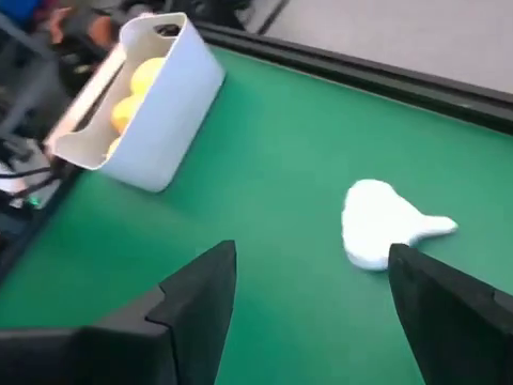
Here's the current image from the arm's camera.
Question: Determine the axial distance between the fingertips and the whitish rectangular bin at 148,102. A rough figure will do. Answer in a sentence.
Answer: To be level with the whitish rectangular bin at 148,102, the gripper must still advance 26 centimeters.

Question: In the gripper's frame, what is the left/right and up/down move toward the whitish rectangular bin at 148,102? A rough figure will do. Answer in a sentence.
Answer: Depth aside, aligning with the whitish rectangular bin at 148,102 needs a move of 15 centimeters to the left and 2 centimeters up.

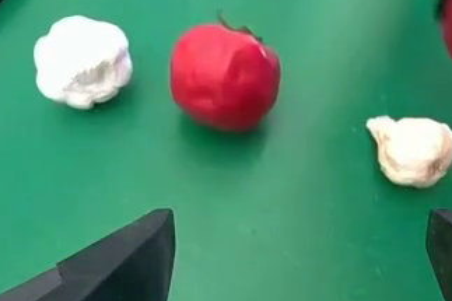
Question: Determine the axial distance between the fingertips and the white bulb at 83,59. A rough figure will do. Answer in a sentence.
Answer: To be level with the white bulb at 83,59, the gripper must still advance 18 centimeters.

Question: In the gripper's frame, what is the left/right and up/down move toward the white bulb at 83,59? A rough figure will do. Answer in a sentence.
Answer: Depth aside, aligning with the white bulb at 83,59 needs a move of 12 centimeters to the left and 2 centimeters up.

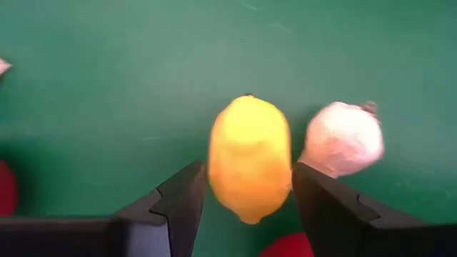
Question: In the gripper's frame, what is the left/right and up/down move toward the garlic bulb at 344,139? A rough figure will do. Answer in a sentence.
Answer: Depth aside, aligning with the garlic bulb at 344,139 needs a move of 5 centimeters to the right and 1 centimeter up.

